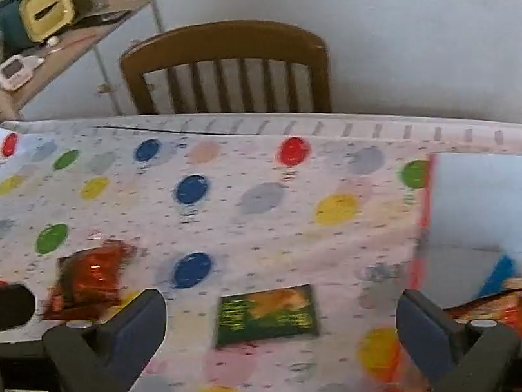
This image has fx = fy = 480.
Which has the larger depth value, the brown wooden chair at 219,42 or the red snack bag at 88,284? For the brown wooden chair at 219,42 versus the red snack bag at 88,284, the deeper object is the brown wooden chair.
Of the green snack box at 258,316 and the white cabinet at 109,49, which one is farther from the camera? Seen from the camera, of the white cabinet at 109,49 and the green snack box at 258,316 the further one is the white cabinet.
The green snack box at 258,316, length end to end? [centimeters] The length of the green snack box at 258,316 is about 8.3 centimeters.
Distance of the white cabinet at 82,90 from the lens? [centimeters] The camera's distance to the white cabinet at 82,90 comes out to 101.2 centimeters.
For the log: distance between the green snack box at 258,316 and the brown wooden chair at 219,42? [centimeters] Between the green snack box at 258,316 and the brown wooden chair at 219,42, the distance is 66.5 centimeters.
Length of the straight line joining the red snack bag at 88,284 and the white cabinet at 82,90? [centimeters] Measured in 3D, the distance from the red snack bag at 88,284 to the white cabinet at 82,90 is 73.2 centimeters.
